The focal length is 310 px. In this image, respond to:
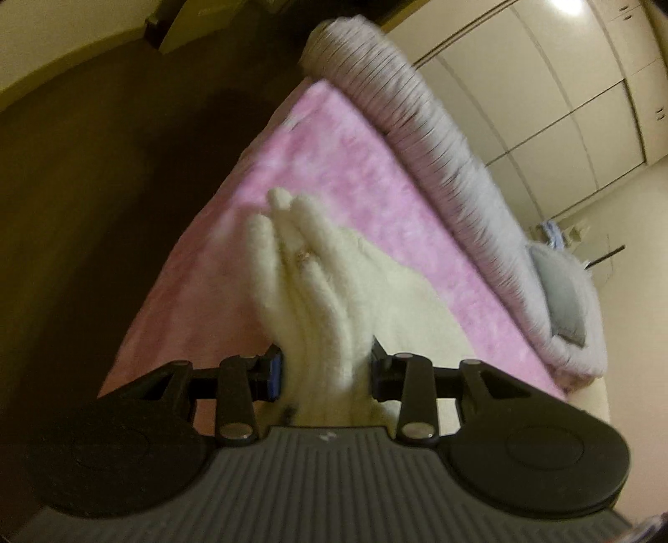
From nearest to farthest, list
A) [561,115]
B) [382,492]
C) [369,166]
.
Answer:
[382,492] < [369,166] < [561,115]

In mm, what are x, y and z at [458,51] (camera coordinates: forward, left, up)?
(1415, -792, 1291)

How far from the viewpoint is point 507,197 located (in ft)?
6.976

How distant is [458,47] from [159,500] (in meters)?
2.081

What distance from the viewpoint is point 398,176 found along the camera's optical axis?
1.802ft

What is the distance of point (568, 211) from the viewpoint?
2.056 m

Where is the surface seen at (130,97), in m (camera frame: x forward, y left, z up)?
(0.843, 0.710, 0.612)

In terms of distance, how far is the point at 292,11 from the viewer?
207.4 centimetres

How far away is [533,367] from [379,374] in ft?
3.556

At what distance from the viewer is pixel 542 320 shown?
2.814 feet

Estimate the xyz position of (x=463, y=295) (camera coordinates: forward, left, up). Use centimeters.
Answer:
(56.9, -26.8, -5.7)

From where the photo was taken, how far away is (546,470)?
0.129ft

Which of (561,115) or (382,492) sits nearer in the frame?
(382,492)

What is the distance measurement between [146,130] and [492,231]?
109.6 centimetres

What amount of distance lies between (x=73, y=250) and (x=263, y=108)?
1095 millimetres

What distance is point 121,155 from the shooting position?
769mm

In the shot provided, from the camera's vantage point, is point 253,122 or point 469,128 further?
point 469,128

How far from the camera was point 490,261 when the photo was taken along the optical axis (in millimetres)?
687

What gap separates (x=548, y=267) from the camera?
3.552ft

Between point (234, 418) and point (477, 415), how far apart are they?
0.057 m

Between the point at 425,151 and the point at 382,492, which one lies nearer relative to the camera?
the point at 382,492

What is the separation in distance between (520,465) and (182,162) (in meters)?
1.100

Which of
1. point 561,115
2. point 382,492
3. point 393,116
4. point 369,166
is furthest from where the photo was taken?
point 561,115
